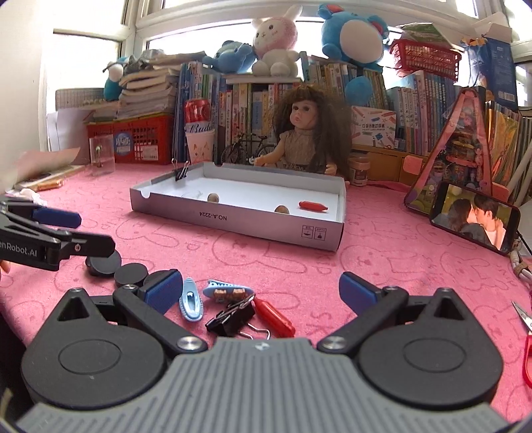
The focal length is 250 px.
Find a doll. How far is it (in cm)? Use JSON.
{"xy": [311, 121], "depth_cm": 49.6}
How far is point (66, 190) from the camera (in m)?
0.43
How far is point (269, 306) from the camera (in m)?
0.17
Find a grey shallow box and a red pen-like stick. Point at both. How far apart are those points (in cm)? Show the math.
Grey shallow box: at (250, 193), depth ≈ 44.5 cm
Red pen-like stick: at (305, 205), depth ≈ 38.2 cm
Gap in the image plane ≈ 9.2 cm
Depth gap = 44.5 - 38.2 = 6.3 cm
Distance = √(gap in the image plane² + depth gap²) = √(9.2² + 6.3²) = 11.2 cm
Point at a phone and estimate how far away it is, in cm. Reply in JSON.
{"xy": [466, 212], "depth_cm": 30.6}
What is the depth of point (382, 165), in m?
0.56
